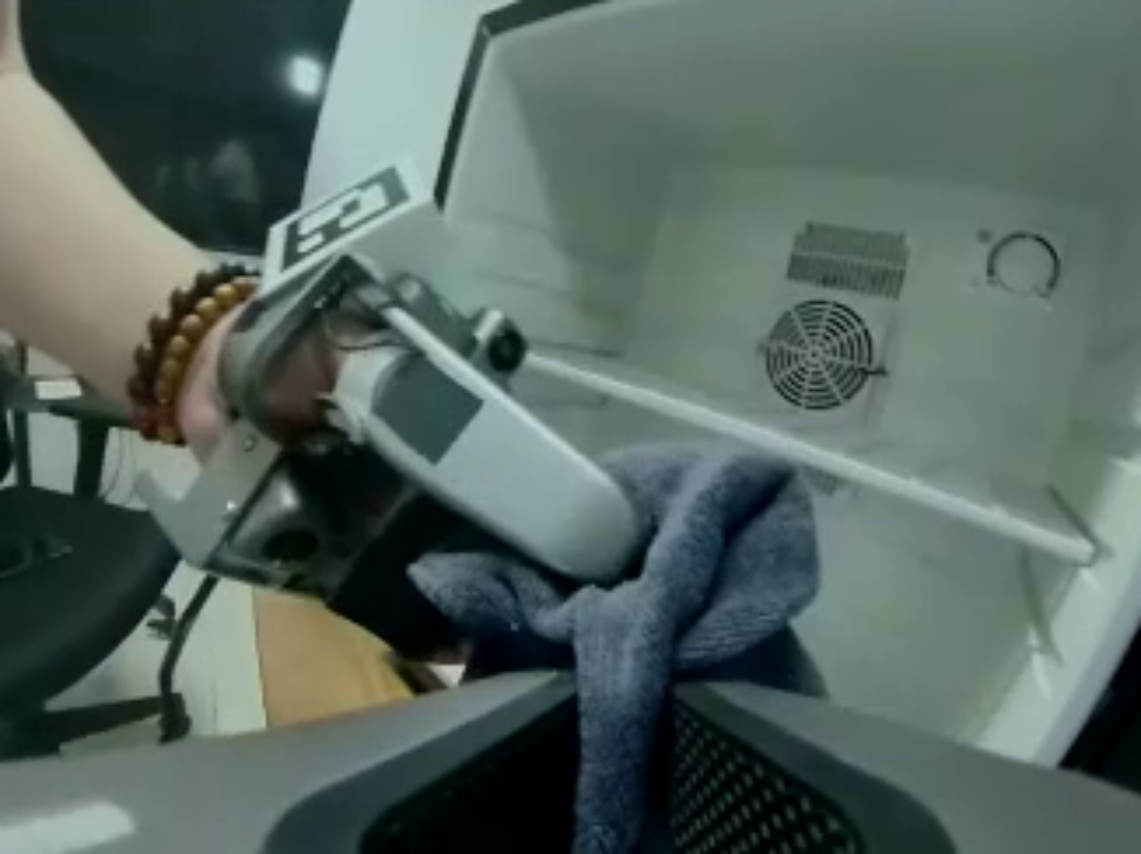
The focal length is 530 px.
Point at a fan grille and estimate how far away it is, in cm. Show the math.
Position in the image: (820, 355)
Opposite edges: (779, 394), (858, 315)
Apparent span = √((858 − 779)² + (394 − 315)²) = 112 px
Real span ≈ 8.2 cm
Distance from the camera = focal length × real span / apparent span = 530 × 8.2 / 112 = 38.8 cm
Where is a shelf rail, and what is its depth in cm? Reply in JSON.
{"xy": [848, 463], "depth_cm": 20.8}
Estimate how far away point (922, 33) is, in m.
0.18
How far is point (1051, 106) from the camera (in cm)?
19.1
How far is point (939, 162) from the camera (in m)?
0.29
